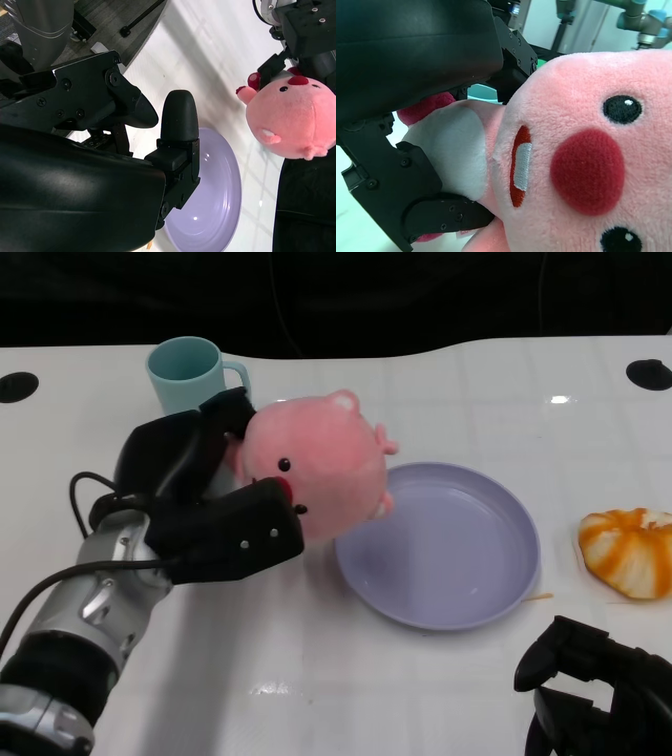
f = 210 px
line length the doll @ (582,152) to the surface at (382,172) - 2.7 inches
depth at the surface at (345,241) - 6.2 inches
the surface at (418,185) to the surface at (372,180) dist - 0.6 inches
